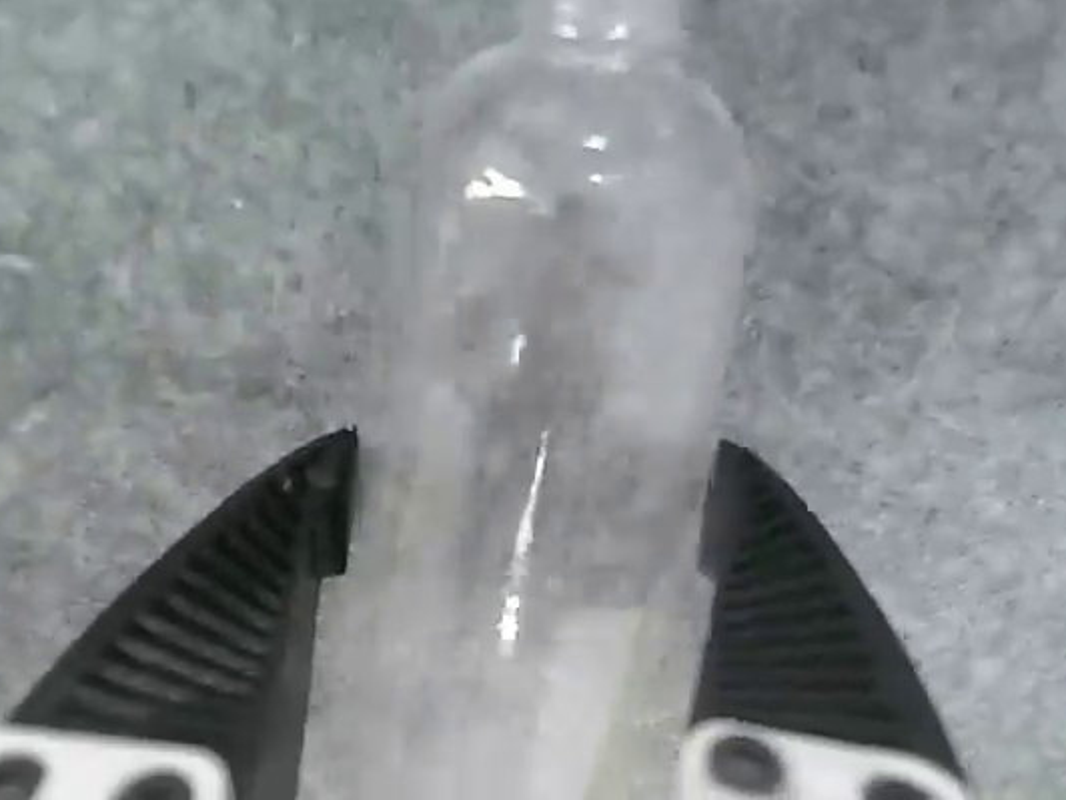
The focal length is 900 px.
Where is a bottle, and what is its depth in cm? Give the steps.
Location: (542, 438)
Edge pixels: (391, 333), (723, 375)
Apparent span = √((723 - 391)² + (375 - 333)²) = 335 px
Physical span ≈ 5.0 cm
Depth = focal length × physical span / apparent span = 900 × 5.0 / 335 = 13.4 cm
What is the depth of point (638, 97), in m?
0.118
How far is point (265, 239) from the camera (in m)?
0.128
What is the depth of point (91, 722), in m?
0.080
